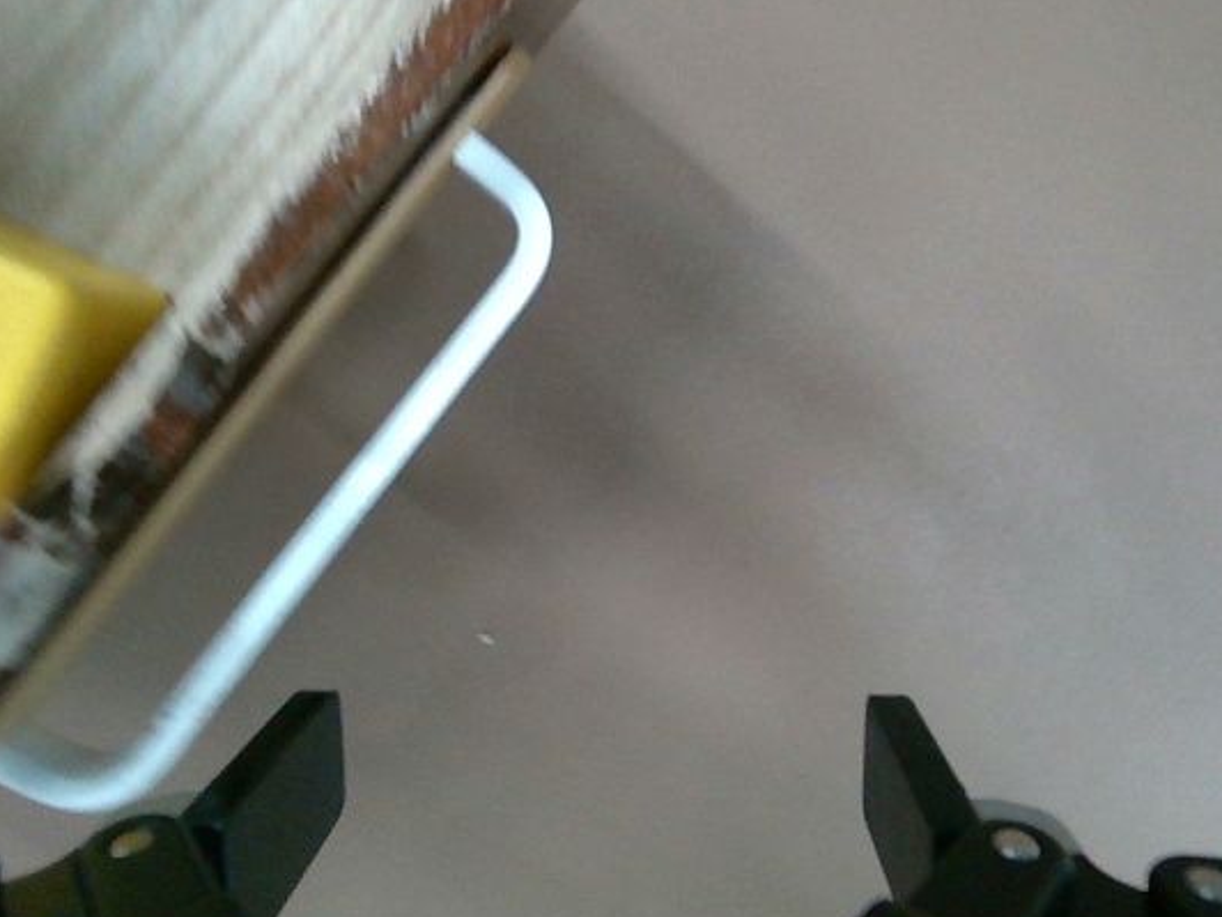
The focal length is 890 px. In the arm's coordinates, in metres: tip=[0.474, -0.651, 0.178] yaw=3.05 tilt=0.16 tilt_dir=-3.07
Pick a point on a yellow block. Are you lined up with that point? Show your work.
Yellow block: at (26, 325)
Where the gripper would land: (559, 536)
Gap right in the picture ~ -0.098 m
Gap up in the picture ~ 0.078 m
Picture right, in the arm's axes = (cos(yaw), sin(yaw)) = (cos(3.05), sin(3.05)) = (-0.996, 0.091)
Picture up, in the arm's axes = (-sin(yaw), cos(yaw)) = (-0.091, -0.996)
Move = gap right * picture right + gap up * picture up = -0.098 * (-0.996, 0.091) + 0.078 * (-0.091, -0.996) = (0.091, -0.087) m
New position = tip + move = (0.474, -0.651) + (0.091, -0.087) = (0.565, -0.738) m
Length of the move = sqrt(0.091**2 + (-0.087)**2) = 0.126 m
Lined up (within 0.02 m)? 0.126 >= 0.02, so no
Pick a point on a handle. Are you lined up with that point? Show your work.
Handle: at (58, 773)
Where the gripper would land: (559, 536)
Gap right in the picture ~ -0.110 m
Gap up in the picture ~ -0.013 m
Picture right, in the arm's axes = (cos(yaw), sin(yaw)) = (cos(3.05), sin(3.05)) = (-0.996, 0.091)
Picture up, in the arm's axes = (-sin(yaw), cos(yaw)) = (-0.091, -0.996)
Move = gap right * picture right + gap up * picture up = -0.110 * (-0.996, 0.091) + (-0.013) * (-0.091, -0.996) = (0.111, 0.003) m
New position = tip + move = (0.474, -0.651) + (0.111, 0.003) = (0.585, -0.648) m
Length of the move = sqrt(0.111**2 + 0.003**2) = 0.111 m
Lined up (within 0.02 m)? 0.111 >= 0.02, so no
